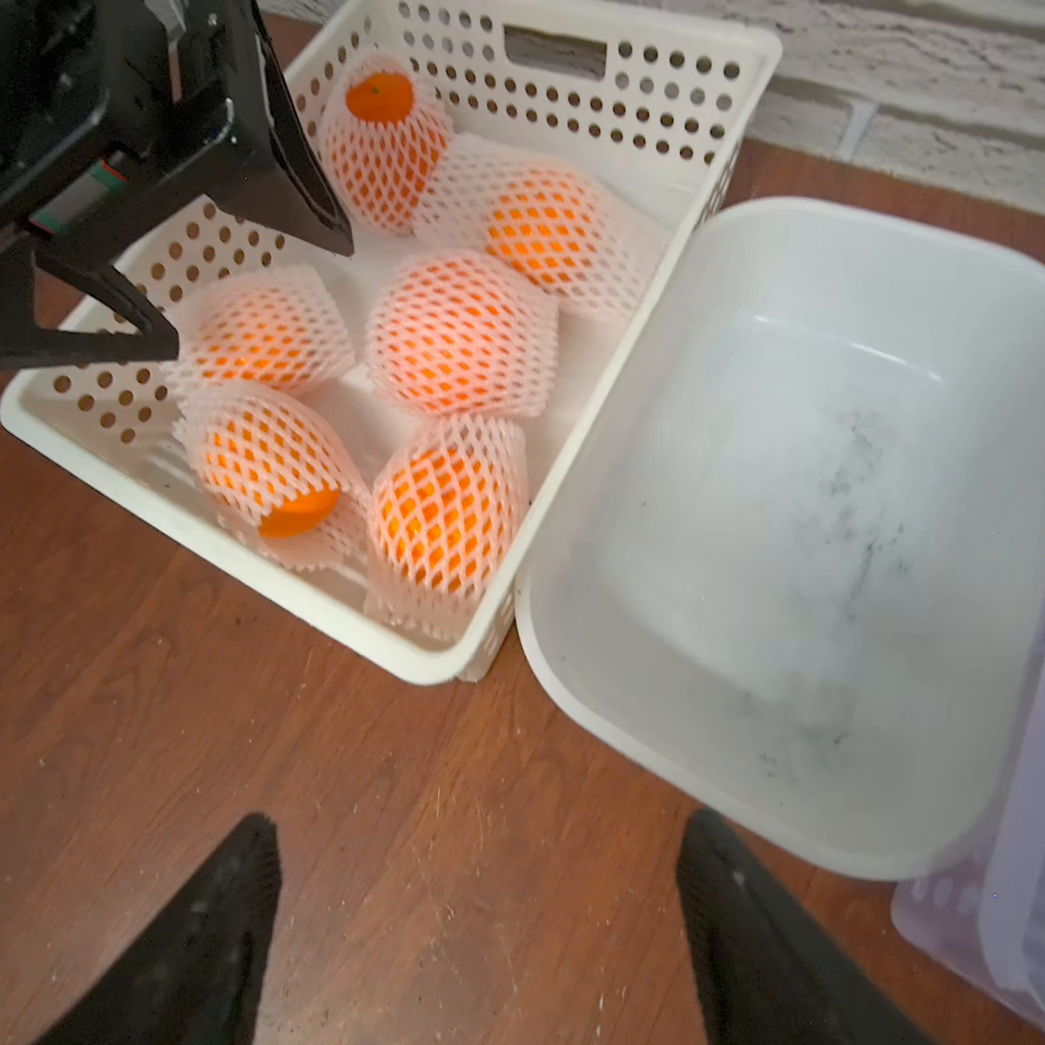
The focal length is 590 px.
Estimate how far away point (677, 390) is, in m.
0.306
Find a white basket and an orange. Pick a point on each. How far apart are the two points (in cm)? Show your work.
White basket: at (652, 99), depth ≈ 34.2 cm
Orange: at (542, 230), depth ≈ 31.4 cm
Difference across the image ≈ 10.8 cm
Depth difference = 34.2 - 31.4 = 2.8 cm
Total distance = √(difference across the image² + depth difference²) = √(10.8² + 2.8²) = 11.2 cm
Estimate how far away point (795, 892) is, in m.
0.223
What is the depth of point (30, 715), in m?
0.298
